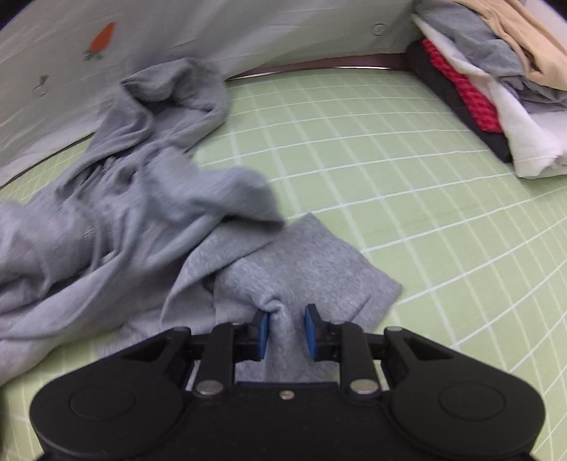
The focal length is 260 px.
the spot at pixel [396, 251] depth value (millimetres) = 216
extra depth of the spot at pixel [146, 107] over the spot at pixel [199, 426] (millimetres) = 270
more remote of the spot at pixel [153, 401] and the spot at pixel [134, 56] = spot at pixel [134, 56]
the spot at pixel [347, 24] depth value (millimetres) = 279
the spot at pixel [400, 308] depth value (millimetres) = 187
